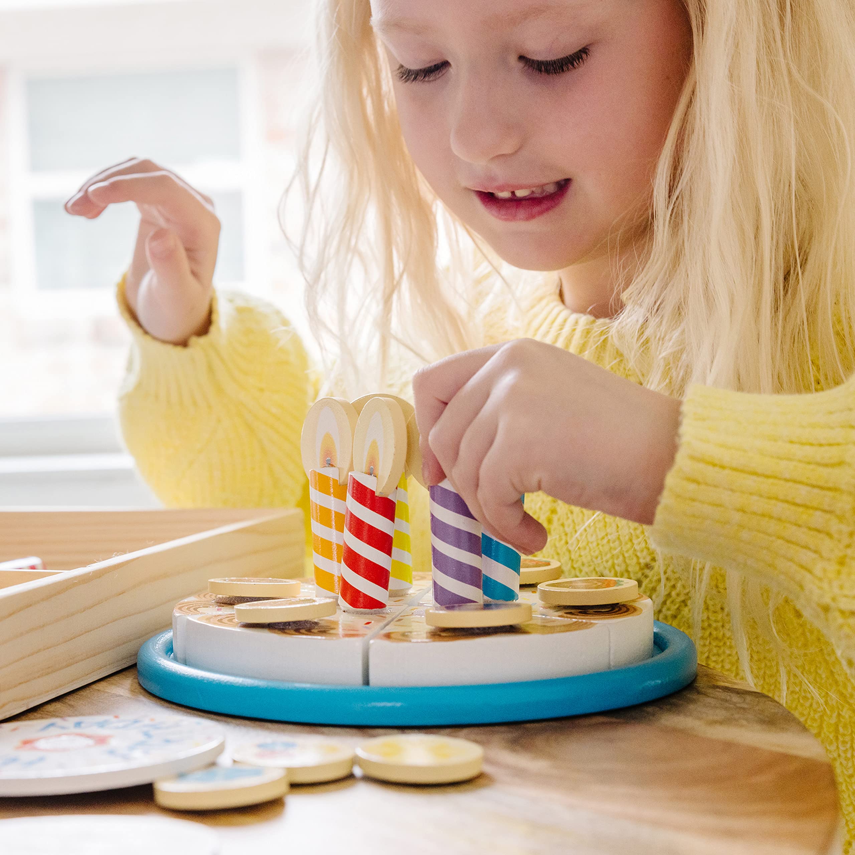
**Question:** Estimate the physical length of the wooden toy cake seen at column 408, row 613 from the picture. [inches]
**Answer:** 8

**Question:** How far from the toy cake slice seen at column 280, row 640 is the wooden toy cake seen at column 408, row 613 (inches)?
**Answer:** 3

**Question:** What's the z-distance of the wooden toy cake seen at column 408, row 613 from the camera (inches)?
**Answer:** 23

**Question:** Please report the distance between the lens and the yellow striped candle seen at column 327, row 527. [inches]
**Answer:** 25

